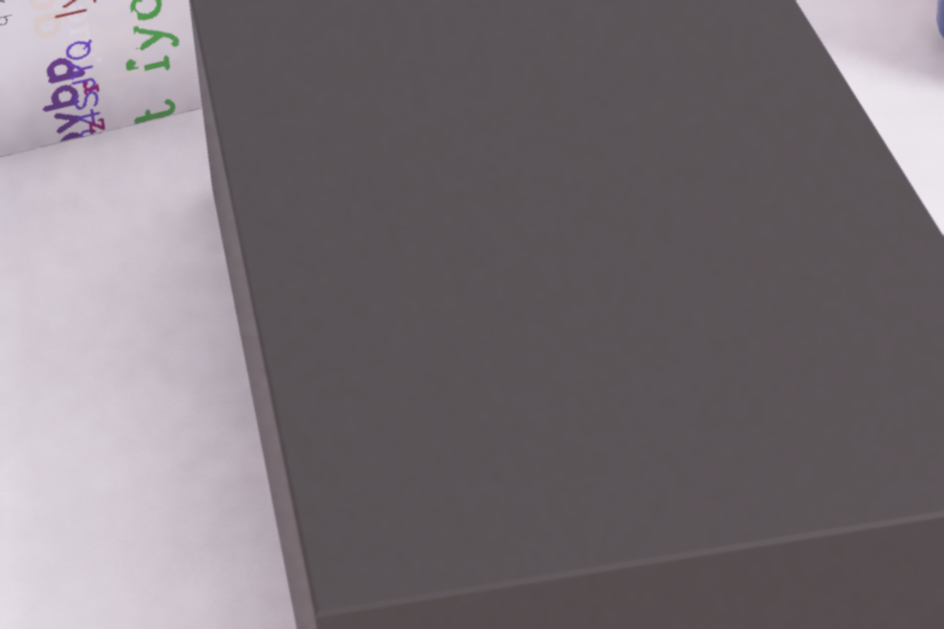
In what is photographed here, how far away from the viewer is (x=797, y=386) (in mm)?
479

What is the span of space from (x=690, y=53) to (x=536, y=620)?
0.192 metres

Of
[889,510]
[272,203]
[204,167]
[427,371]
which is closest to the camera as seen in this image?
[889,510]

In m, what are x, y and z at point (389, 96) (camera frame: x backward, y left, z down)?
(-0.575, 0.020, -0.052)

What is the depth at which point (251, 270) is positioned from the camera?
0.519 m

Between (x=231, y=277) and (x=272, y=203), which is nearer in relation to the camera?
(x=272, y=203)

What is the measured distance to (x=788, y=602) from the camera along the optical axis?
0.452m

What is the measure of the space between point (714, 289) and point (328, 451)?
93 millimetres

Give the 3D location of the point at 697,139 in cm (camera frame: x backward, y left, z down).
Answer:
(-55.5, -5.2, -4.1)

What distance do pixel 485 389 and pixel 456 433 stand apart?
1.5 cm

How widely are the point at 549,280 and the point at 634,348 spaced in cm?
3.0

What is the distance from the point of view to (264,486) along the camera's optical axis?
1.849ft

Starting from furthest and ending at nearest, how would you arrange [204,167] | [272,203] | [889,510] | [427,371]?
[204,167]
[272,203]
[427,371]
[889,510]

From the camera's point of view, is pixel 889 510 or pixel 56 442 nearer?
pixel 889 510

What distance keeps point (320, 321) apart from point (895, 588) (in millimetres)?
132

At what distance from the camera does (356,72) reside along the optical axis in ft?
1.921

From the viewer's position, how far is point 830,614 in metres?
0.456

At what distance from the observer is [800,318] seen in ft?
1.631

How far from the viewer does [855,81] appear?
701mm

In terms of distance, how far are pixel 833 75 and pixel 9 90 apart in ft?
0.780

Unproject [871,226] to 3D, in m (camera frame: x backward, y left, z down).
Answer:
(-0.523, -0.087, -0.019)

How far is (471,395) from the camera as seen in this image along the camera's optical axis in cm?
48.1
